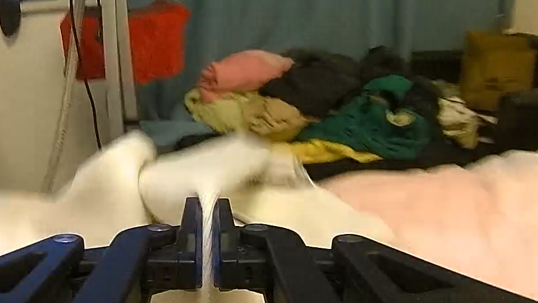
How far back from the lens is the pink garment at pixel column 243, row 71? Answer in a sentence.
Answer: That's 1.35 metres.
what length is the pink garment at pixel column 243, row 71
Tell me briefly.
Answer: Roughly 0.33 metres.
